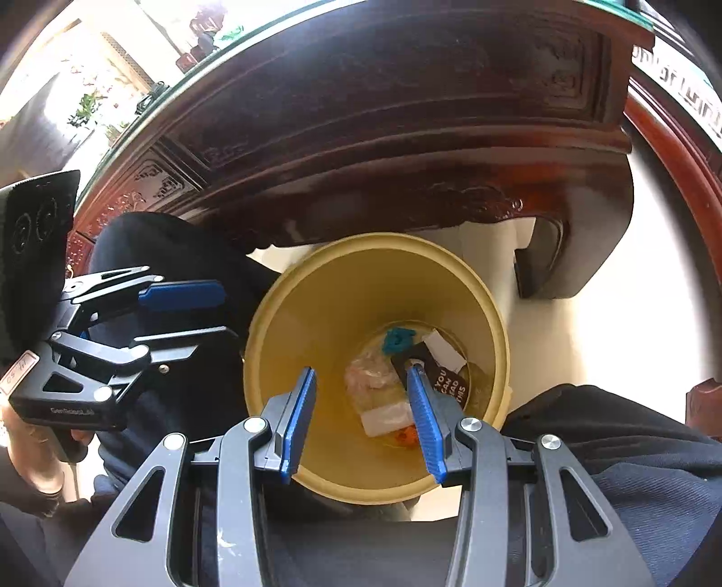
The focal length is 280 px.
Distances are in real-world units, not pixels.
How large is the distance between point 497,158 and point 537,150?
0.042m

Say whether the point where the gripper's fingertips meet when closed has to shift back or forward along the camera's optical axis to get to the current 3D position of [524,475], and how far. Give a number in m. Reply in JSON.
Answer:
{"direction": "back", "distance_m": 0.070}

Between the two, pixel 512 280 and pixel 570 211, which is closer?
pixel 570 211

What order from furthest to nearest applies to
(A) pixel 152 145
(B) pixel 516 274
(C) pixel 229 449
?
(B) pixel 516 274 → (A) pixel 152 145 → (C) pixel 229 449

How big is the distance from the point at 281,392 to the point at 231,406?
87 millimetres

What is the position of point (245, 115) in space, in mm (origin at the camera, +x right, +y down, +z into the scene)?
(-102, -168, 191)

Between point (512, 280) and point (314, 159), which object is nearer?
point (314, 159)

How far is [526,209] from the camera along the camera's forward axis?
24.2cm

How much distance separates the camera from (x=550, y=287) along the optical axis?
38.1 centimetres

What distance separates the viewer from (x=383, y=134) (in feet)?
0.694

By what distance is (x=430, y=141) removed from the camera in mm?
209

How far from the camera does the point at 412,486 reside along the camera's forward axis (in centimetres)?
20.4

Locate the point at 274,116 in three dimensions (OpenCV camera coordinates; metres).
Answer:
(-0.076, -0.165, 0.196)

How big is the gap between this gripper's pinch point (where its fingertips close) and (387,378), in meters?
0.375

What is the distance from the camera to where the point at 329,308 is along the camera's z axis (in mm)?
406

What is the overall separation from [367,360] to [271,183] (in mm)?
355

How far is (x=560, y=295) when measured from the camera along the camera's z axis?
0.398 metres

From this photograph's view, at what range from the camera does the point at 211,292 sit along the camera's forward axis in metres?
0.166

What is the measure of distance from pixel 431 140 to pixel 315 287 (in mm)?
226

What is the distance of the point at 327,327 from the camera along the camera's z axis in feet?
1.417

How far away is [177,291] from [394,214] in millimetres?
227

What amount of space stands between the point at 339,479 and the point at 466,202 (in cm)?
31.3

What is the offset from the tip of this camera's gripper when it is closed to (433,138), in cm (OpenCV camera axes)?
(6.4, -18.0, 7.6)

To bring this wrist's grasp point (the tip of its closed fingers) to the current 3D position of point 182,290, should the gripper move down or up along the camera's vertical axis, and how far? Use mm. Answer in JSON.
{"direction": "up", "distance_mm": 45}

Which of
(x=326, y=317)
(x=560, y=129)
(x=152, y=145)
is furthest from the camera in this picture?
(x=326, y=317)

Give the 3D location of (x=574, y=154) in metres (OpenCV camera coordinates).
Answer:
(0.201, -0.139, 0.172)
